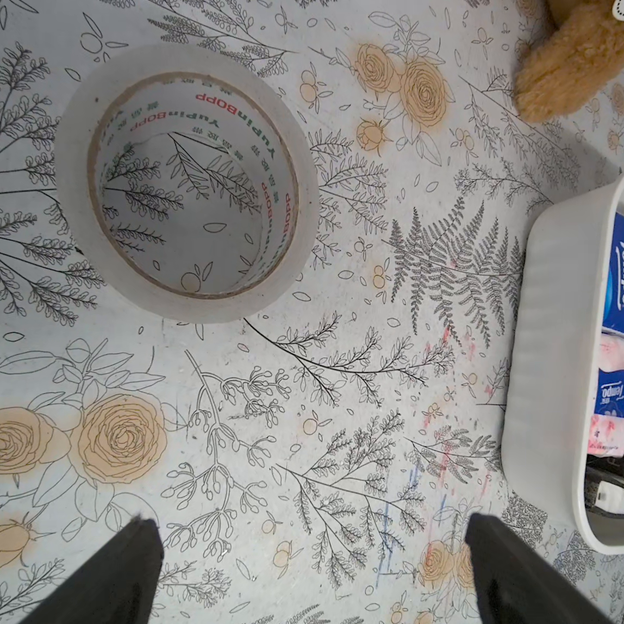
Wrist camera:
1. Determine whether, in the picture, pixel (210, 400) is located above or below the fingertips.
Above
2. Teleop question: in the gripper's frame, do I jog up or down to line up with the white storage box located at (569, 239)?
Up
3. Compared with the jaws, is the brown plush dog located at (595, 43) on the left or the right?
Right
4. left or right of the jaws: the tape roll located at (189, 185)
Left
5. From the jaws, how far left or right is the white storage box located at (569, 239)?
18.2 cm to the right
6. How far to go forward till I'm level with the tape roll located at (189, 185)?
12.8 cm
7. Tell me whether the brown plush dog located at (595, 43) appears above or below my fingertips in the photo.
Above
